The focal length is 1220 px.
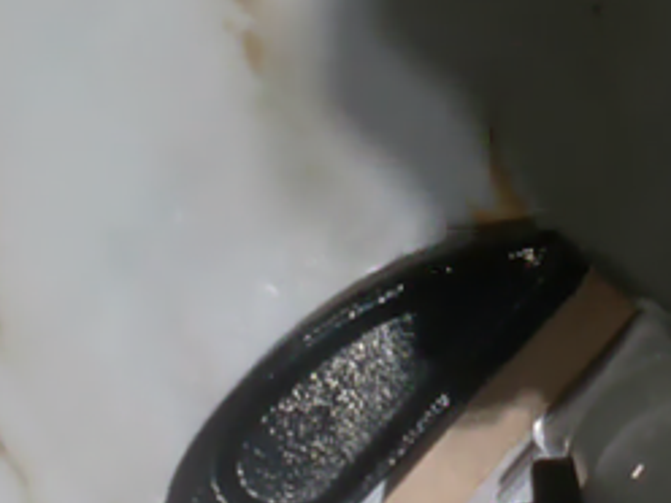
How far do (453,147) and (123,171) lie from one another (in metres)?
0.084

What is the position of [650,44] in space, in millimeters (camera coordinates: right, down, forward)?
(80, -53, 304)

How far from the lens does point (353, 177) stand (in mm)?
314

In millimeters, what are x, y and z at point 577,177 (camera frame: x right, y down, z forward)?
(62, -19, 307)

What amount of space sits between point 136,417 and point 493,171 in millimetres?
110

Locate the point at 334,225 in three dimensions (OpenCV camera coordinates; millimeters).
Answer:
(0, -7, 315)

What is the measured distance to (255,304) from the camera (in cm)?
31.8

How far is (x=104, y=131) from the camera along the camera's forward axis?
0.321 meters

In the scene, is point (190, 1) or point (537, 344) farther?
point (190, 1)

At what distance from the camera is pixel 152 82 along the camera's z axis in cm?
31.9

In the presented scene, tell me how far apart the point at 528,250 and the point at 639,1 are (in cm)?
7.2

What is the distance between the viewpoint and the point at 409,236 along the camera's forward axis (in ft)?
1.028

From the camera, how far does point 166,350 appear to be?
321 millimetres

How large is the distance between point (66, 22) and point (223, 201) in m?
0.060

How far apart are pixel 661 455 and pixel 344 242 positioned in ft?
0.460

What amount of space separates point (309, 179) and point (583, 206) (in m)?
0.070

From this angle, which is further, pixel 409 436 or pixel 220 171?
pixel 220 171

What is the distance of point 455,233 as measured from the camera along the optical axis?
312 mm

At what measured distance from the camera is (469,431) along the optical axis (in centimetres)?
28.7

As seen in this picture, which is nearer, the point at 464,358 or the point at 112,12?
the point at 464,358

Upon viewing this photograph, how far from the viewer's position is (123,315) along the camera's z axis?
32.2 centimetres
